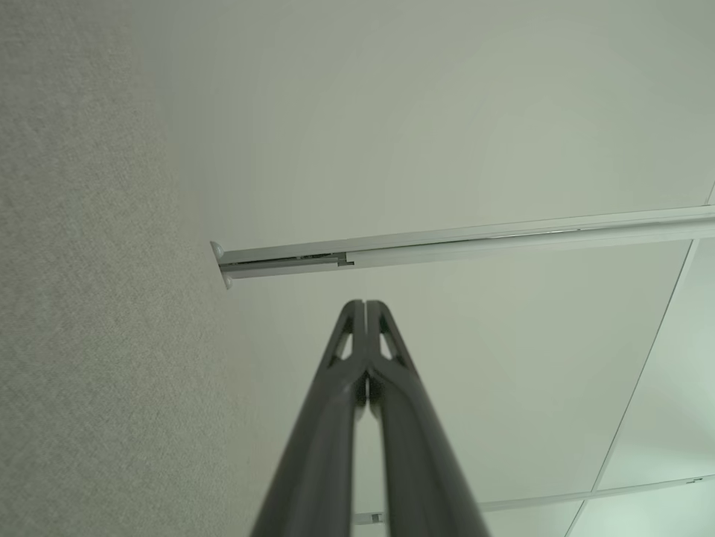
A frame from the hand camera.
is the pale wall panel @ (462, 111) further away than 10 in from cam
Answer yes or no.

yes

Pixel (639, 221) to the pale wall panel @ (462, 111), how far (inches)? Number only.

18.5

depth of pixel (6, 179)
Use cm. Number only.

16.4

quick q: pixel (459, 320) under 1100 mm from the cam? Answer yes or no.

yes

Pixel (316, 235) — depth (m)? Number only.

0.746

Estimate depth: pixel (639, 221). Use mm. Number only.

750

